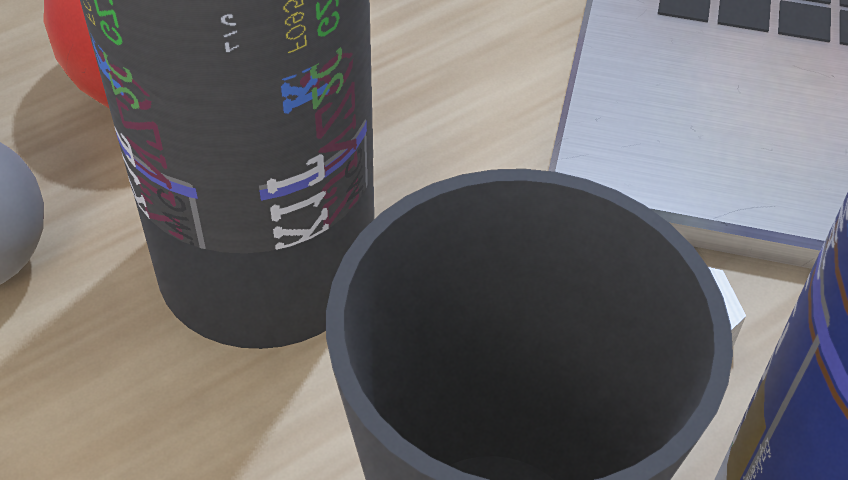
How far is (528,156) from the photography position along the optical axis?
0.339 meters

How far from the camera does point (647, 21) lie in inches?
14.20

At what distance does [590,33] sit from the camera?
357 millimetres

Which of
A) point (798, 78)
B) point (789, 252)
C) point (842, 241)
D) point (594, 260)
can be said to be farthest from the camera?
point (798, 78)

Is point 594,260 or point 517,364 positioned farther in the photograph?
point 517,364

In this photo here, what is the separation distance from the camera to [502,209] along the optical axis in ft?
0.706

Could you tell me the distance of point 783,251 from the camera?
1.014ft

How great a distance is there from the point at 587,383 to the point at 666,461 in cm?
6.6

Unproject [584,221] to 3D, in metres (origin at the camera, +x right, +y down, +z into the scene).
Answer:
(0.030, -0.003, 0.214)

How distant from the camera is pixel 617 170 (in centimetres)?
32.0

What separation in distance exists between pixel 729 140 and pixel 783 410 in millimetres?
150

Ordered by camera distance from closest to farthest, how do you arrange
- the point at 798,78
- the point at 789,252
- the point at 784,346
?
the point at 784,346, the point at 789,252, the point at 798,78

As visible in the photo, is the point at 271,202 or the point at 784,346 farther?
the point at 271,202

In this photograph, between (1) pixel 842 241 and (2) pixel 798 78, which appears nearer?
(1) pixel 842 241

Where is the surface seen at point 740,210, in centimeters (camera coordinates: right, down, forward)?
(8.7, -0.8, 31.1)

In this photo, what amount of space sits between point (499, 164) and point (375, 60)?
5.9cm

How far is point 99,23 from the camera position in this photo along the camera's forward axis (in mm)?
222

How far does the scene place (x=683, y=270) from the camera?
0.657 feet

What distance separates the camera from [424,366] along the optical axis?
23.8 centimetres

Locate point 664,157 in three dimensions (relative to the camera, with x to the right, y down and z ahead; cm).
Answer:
(6.9, -2.4, 32.3)

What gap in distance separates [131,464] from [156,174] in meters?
0.073

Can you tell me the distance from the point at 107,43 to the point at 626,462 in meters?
0.134

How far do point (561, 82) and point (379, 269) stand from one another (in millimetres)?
171
